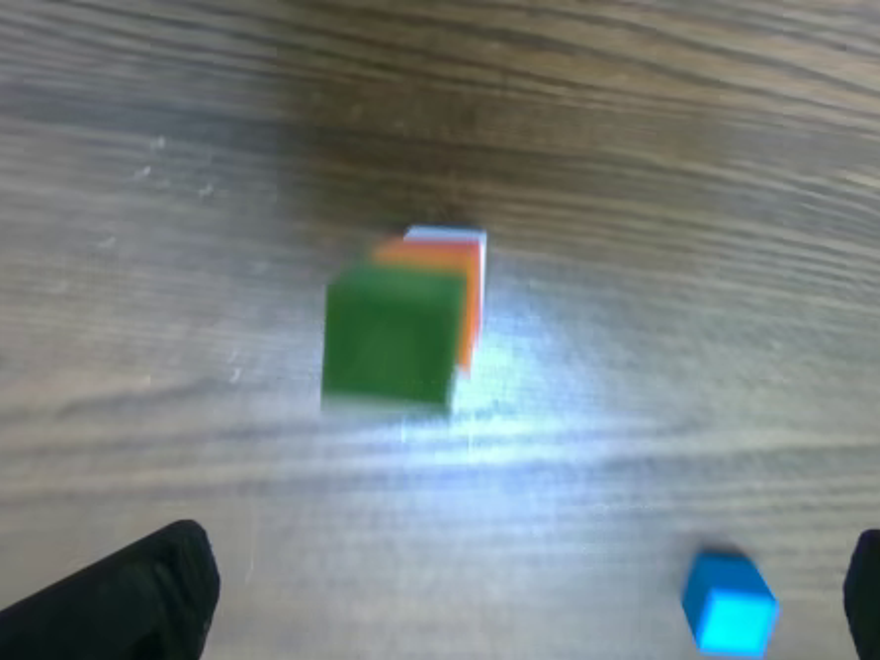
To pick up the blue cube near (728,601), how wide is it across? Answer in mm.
37 millimetres
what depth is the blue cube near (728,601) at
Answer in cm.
24.1 centimetres
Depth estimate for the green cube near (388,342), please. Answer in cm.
12.5 centimetres
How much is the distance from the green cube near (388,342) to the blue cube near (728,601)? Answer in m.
0.181 metres
